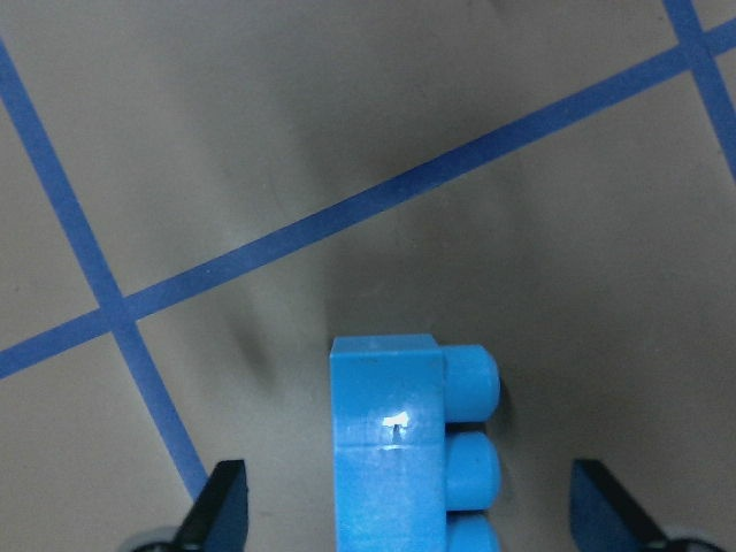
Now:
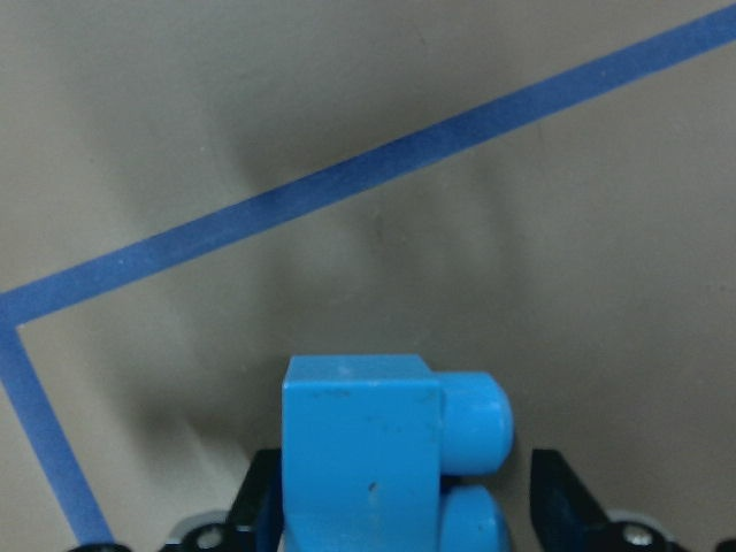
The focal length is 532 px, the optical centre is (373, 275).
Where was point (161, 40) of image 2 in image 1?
[231, 108]
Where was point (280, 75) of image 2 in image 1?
[318, 128]
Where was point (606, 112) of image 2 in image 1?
[570, 140]
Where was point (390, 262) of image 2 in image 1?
[406, 264]
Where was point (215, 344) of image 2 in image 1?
[278, 329]
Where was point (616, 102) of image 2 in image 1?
[578, 133]
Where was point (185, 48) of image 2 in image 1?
[249, 113]
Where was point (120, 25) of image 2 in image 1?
[202, 99]
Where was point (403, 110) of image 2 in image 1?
[411, 149]
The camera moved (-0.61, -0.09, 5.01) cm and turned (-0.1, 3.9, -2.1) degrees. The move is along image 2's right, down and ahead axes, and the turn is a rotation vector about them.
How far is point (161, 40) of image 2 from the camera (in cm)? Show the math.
Match in image 1: (231, 108)
Lens distortion: small
Without the rotation = (231, 108) rotated by (0.1, -3.9, 2.1) degrees = (198, 98)
Shift in y = 98 - 40 = 58 px
Pixels from centre = 98 - 275 = -177 px
Depth = (focal length · move down - pixels from centre · move ahead) / shift = (532 · (-0.09) - (-177) · 5.01) / 58 = (-47.88 - (-886.77)) / 58 = 838.89 / 58 = 14.5 cm
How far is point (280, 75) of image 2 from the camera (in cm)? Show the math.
Match in image 1: (318, 128)
Lens distortion: small
Without the rotation = (318, 128) rotated by (0.1, -3.9, 2.1) degrees = (287, 123)
Shift in y = 123 - 75 = 48 px
Pixels from centre = 123 - 275 = -152 px
Depth = (focal length · move down - pixels from centre · move ahead) / shift = (532 · (-0.09) - (-152) · 5.01) / 48 = (-47.88 - (-761.52)) / 48 = 713.64 / 48 = 14.9 cm
